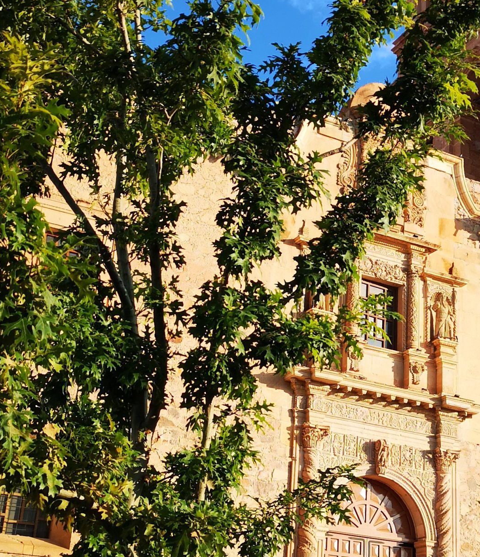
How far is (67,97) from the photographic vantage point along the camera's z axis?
6589 mm

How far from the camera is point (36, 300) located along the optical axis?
208 inches

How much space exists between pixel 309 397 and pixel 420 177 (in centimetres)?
776

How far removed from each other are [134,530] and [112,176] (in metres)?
8.93

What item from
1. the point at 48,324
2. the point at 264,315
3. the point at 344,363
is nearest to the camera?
the point at 48,324

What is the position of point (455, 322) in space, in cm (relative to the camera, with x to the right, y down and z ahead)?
(359, 73, 1623)

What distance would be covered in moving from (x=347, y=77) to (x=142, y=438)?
295cm

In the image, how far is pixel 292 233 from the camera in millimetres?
15035

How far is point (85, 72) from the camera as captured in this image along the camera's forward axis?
673cm

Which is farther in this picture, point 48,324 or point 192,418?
point 192,418

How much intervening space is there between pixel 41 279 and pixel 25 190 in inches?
83.6

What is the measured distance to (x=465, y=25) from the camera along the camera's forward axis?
7244 mm

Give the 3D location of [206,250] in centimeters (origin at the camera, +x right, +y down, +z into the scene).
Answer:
(-50, -43, 1472)

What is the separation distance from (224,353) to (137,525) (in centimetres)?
127

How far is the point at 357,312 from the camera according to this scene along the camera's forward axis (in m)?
7.10

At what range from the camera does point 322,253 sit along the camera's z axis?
686 centimetres

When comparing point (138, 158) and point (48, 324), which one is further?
point (138, 158)

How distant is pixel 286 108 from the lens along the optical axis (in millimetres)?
7269

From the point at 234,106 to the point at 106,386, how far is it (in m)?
2.26

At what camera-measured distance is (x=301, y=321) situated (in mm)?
6629

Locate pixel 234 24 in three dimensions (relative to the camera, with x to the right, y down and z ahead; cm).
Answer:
(-4, -171, 649)

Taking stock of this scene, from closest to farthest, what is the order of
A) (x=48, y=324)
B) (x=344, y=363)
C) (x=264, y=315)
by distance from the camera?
(x=48, y=324), (x=264, y=315), (x=344, y=363)

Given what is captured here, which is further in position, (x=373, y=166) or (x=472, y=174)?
(x=472, y=174)
